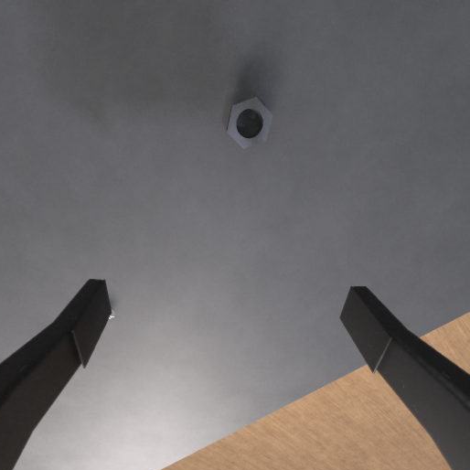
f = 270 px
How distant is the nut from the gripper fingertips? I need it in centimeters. 15.5 centimeters
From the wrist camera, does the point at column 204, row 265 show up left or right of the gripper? Left
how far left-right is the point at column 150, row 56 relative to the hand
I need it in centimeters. 5.3 centimeters to the left
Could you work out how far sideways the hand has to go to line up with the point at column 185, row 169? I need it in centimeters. 3.1 centimeters to the left
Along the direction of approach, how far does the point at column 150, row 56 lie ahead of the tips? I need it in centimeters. 15.5 centimeters
